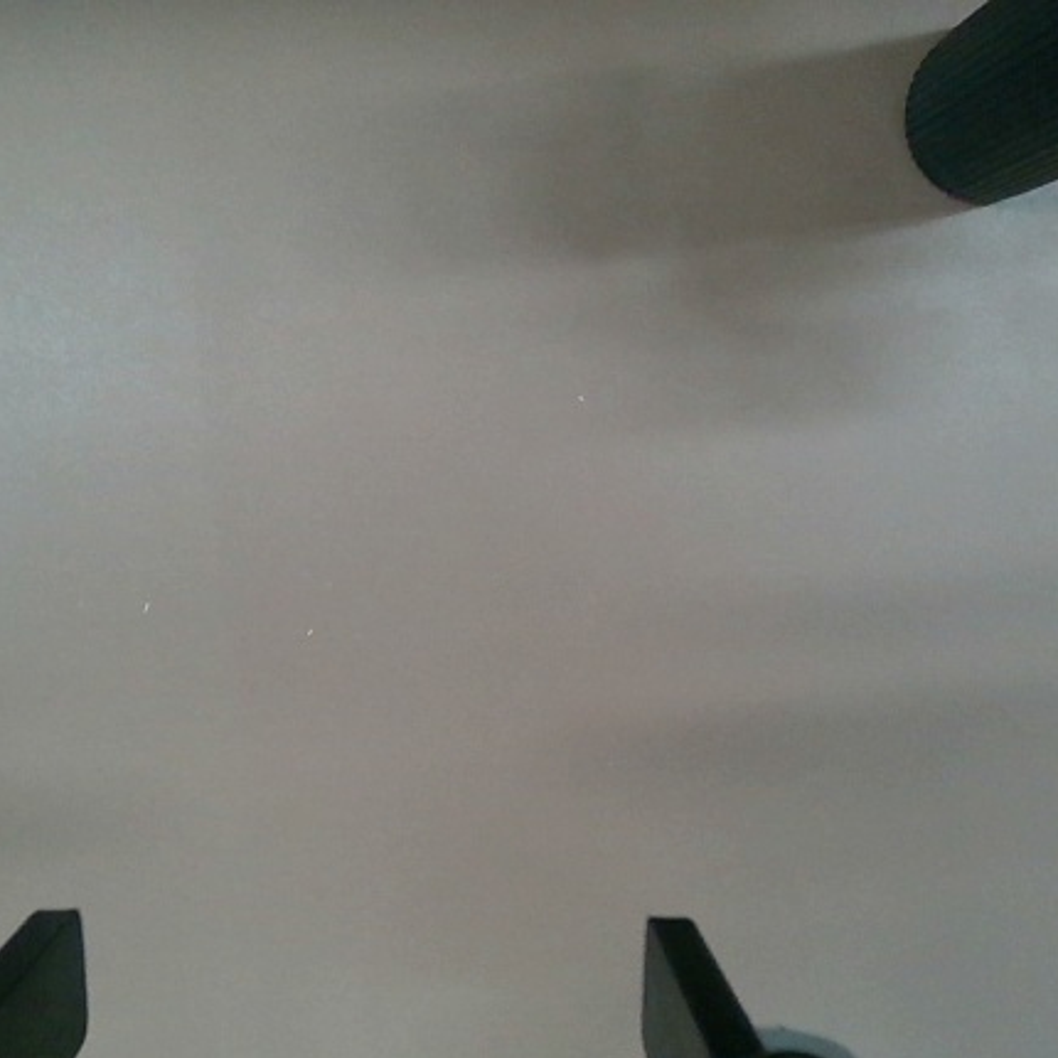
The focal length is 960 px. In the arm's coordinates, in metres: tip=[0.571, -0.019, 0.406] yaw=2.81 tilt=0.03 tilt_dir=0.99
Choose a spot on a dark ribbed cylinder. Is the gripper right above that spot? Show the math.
Dark ribbed cylinder: pixel (1039, 87)
Going straight down, the gripper lands at: (417, 595)
Offset right in the image: about 0.266 m
Offset up in the image: about 0.233 m
Image right, in the arm's axes = (cos(yaw), sin(yaw)) = (cos(2.81), sin(2.81)) = (-0.946, 0.326)
Image up, in the arm's axes = (-sin(yaw), cos(yaw)) = (-0.326, -0.946)
Move = offset right * image right + offset up * image up = 0.266 * (-0.946, 0.326) + 0.233 * (-0.326, -0.946) = (-0.328, -0.134) m
Goal = tip + move = (0.571, -0.019) + (-0.328, -0.134) = (0.243, -0.153) m
Length of the move = sqrt((-0.328)^2 + (-0.134)^2) = 0.354 m
Lined up (within 0.02 m)? 0.354 >= 0.02, so no
